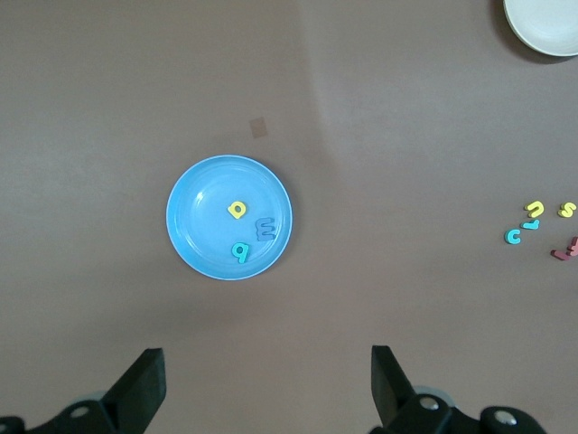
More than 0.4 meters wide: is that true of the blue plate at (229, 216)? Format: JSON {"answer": false}
